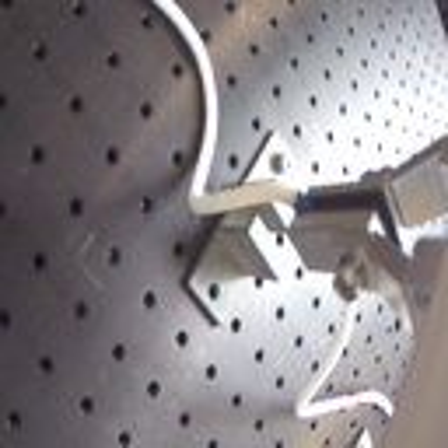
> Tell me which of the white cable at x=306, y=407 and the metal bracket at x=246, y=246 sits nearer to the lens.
The metal bracket.
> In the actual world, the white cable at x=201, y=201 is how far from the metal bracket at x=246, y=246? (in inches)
1.2 inches.
